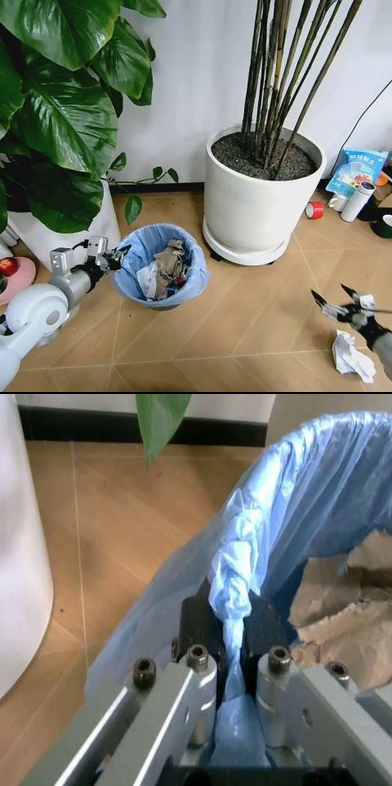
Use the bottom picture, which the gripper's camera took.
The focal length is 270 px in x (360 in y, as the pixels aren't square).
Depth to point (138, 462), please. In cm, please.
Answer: 71.4 centimetres.
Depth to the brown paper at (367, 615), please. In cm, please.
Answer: 19.8 centimetres.
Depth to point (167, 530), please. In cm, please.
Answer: 62.6 centimetres.
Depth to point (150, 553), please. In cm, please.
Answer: 58.5 centimetres.
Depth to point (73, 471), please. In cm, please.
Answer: 64.2 centimetres.
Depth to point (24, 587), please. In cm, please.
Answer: 36.1 centimetres.
